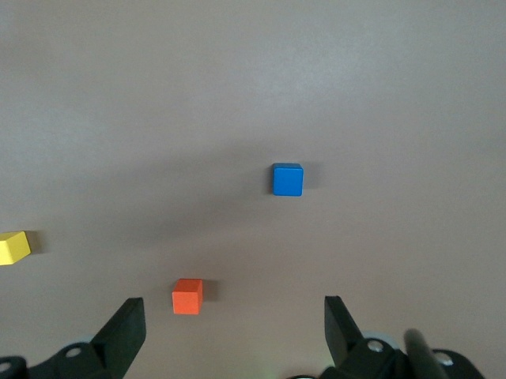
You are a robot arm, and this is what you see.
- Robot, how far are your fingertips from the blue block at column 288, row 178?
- 374 millimeters.
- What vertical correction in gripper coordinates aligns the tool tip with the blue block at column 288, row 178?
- 38 millimeters up.
